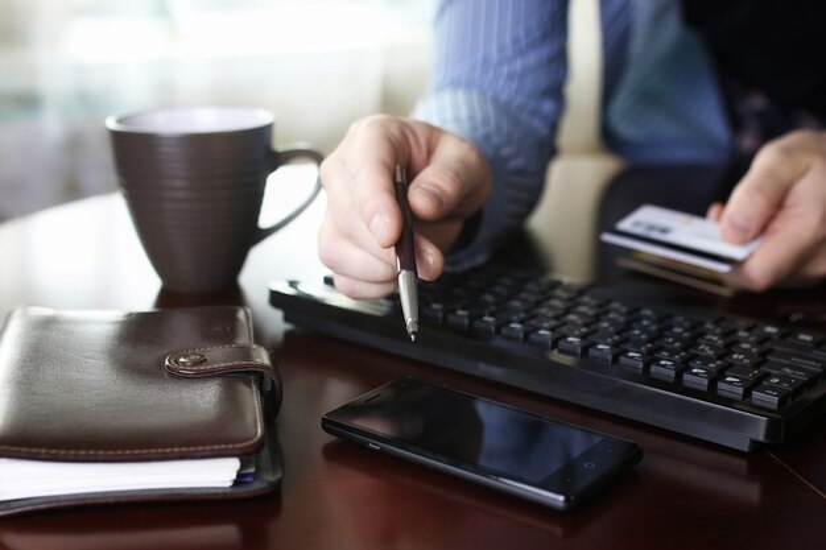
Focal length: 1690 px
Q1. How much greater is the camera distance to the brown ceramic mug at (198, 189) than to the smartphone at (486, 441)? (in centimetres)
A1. 18.4 cm

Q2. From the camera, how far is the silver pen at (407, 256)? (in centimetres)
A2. 77.9 cm

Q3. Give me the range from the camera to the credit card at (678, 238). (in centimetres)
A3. 99.2 cm

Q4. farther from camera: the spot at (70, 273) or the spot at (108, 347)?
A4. the spot at (70, 273)

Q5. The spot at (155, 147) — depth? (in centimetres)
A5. 87.1 cm

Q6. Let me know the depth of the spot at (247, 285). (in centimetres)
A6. 93.6 cm

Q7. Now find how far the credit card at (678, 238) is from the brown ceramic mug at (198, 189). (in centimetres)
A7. 29.2 cm

